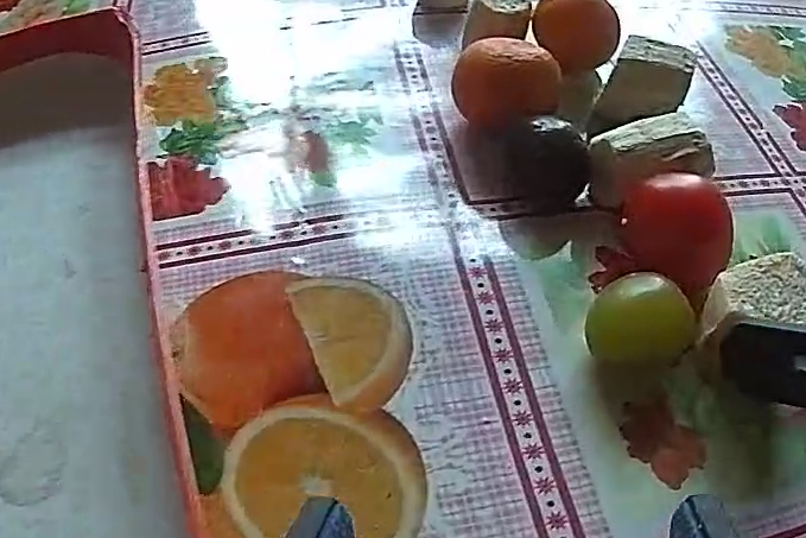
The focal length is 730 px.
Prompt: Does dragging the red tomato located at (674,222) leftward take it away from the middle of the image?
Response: no

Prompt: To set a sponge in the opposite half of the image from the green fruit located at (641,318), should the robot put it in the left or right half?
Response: left

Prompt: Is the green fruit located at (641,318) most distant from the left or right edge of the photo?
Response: left

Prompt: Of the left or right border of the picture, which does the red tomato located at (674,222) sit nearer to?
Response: right

